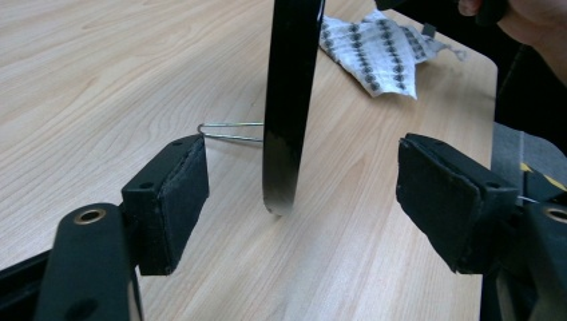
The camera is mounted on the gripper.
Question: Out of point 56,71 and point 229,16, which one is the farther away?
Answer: point 229,16

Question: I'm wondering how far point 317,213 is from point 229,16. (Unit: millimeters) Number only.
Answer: 268

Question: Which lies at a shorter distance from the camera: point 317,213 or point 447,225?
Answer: point 447,225

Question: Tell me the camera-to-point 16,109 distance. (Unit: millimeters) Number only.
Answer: 215

